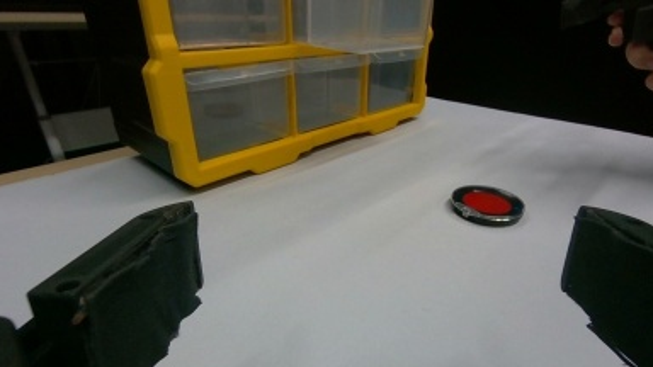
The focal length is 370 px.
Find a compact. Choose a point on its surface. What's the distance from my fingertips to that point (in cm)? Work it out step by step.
Where the fingertips would meet: at (378, 228), depth ≈ 11.4 cm
Compact: at (490, 208), depth ≈ 31.3 cm
Forward = object depth - fingertip depth = 31.3 - 11.4 = 19.9 cm
Right of the fingertips ≈ 11.2 cm
Down from the fingertips ≈ -0.4 cm
Total distance = √(forward² + right² + down²) = √(19.9² + 11.2² + (-0.4)²) = 22.8 cm
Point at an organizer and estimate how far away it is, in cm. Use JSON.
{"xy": [250, 80], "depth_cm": 34.0}
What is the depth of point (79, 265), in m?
0.064
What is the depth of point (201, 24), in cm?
30.2
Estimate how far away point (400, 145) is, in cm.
47.0
